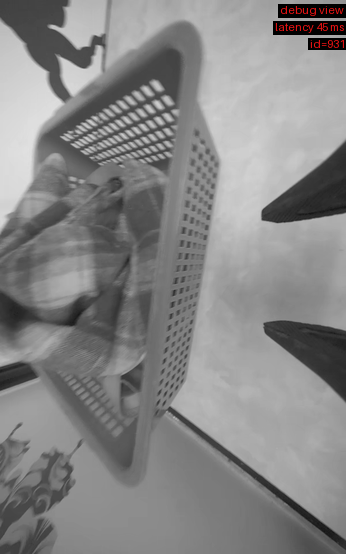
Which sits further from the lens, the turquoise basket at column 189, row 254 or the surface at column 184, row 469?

the surface at column 184, row 469

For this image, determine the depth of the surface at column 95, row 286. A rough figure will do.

17 cm

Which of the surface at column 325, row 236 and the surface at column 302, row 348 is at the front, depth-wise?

the surface at column 302, row 348

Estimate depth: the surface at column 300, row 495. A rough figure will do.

17 cm

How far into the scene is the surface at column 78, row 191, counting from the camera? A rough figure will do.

22 cm

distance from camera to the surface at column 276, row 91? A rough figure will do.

18 cm

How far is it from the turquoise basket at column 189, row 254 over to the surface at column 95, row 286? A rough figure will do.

8 cm

